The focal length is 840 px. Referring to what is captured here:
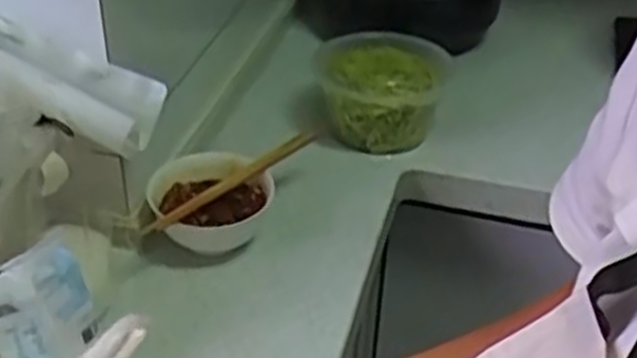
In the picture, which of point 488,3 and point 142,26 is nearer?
point 142,26

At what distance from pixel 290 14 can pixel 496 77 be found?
327 mm

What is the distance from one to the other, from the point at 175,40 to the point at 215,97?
0.14m

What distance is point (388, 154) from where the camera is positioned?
103.9 cm

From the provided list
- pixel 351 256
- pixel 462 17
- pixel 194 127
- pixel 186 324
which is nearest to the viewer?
pixel 186 324

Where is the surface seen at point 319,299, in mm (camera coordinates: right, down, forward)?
(0, 116, 807)

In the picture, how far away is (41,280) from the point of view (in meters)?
0.64

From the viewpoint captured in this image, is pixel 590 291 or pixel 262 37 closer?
pixel 590 291

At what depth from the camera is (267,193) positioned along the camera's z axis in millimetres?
878

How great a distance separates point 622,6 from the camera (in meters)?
1.36

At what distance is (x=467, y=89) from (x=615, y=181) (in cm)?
96.4

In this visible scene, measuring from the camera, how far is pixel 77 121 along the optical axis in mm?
717

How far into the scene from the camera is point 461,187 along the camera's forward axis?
1.01 metres

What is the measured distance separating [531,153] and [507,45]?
0.562 feet

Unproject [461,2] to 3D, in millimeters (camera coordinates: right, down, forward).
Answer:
(197, -243, 1170)

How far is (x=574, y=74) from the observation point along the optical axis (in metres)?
1.34

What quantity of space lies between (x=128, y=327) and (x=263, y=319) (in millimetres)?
337

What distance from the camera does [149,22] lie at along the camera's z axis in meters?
0.83

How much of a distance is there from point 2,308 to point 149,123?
0.678ft

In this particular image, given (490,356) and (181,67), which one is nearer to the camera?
(490,356)

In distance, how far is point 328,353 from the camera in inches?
30.01

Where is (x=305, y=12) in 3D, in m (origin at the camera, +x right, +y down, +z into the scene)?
(-0.021, -0.263, 1.327)

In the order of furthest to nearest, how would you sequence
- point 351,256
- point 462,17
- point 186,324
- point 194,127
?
point 462,17 → point 194,127 → point 351,256 → point 186,324
